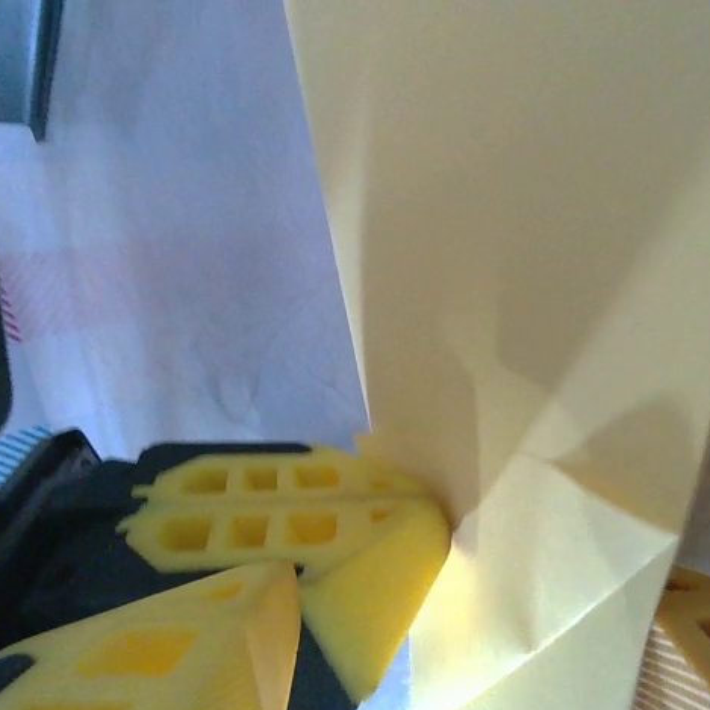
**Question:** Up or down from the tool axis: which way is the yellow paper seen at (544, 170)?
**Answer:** Up

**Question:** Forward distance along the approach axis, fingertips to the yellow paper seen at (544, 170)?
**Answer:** 3.2 centimeters

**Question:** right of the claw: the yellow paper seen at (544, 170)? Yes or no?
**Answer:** Yes

